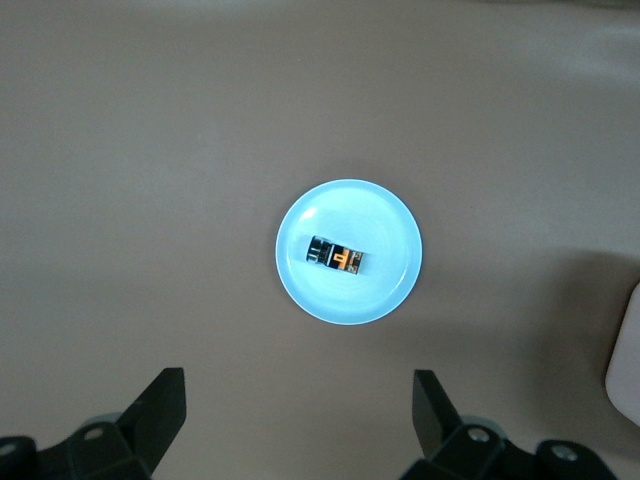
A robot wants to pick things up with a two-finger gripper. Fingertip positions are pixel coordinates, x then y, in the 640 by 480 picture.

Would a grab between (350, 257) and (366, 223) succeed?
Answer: No

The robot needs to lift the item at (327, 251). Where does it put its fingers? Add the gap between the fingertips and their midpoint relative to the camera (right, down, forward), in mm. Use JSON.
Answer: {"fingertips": [[328, 273], [340, 235]], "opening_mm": 50, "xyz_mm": [15, 13, 501]}

